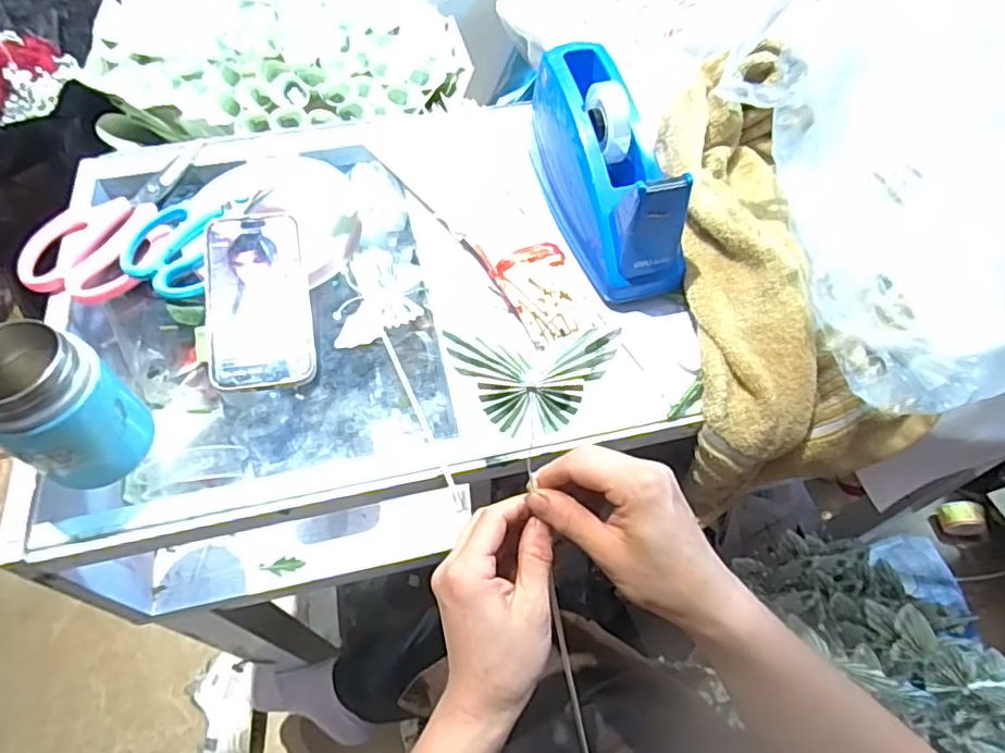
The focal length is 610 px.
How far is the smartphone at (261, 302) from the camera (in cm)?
46.4
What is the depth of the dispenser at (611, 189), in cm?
50.5
